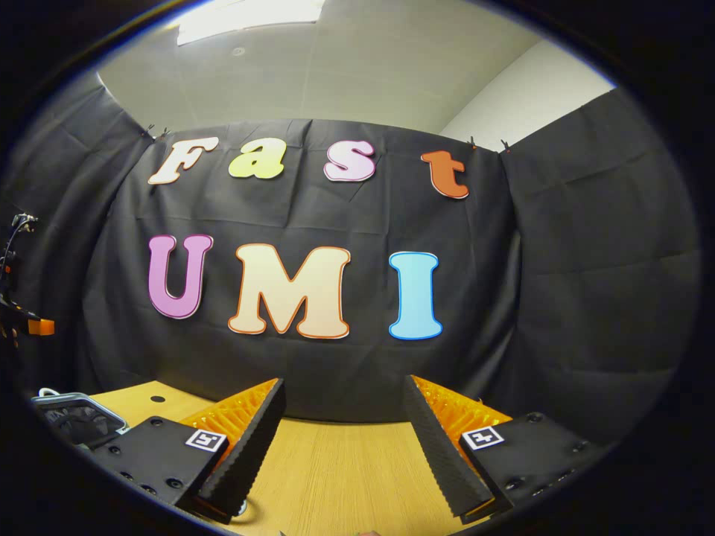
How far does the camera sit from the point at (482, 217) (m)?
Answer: About 0.871 m.
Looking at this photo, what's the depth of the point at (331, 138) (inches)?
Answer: Somewhere near 35.0 in.
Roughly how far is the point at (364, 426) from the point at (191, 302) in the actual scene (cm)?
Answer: Looks like 70.6 cm.
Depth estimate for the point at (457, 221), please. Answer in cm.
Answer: 84.6 cm.
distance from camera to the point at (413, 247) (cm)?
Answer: It's 78.4 cm away.
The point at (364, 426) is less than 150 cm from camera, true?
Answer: yes
